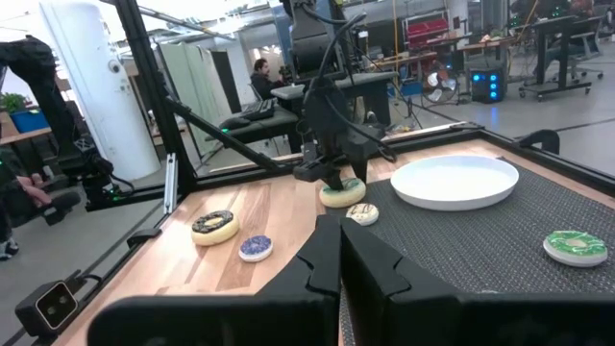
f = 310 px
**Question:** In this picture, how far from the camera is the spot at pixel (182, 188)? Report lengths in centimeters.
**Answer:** That's 77.0 centimeters.

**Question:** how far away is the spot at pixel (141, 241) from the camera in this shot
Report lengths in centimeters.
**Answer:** It's roughly 57.1 centimeters from the lens.

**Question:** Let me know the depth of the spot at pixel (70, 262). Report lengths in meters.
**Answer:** Roughly 2.061 meters.

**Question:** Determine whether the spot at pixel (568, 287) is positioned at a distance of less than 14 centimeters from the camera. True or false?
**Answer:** false

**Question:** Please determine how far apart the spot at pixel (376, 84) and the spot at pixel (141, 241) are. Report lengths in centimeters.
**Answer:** 119.7 centimeters or so.

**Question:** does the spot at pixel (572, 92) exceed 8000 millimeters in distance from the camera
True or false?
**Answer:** false

